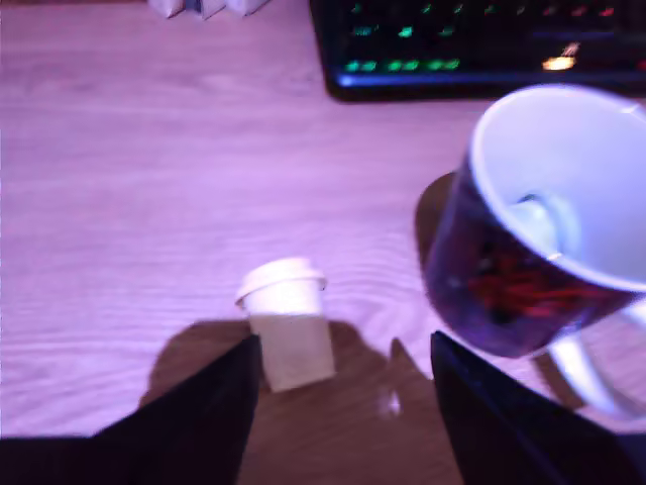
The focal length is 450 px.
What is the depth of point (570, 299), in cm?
13.6
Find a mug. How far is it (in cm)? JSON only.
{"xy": [537, 255], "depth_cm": 12.9}
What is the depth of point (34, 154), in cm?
22.4
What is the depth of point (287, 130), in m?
0.250
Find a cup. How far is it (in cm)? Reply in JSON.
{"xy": [279, 295], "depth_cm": 16.7}
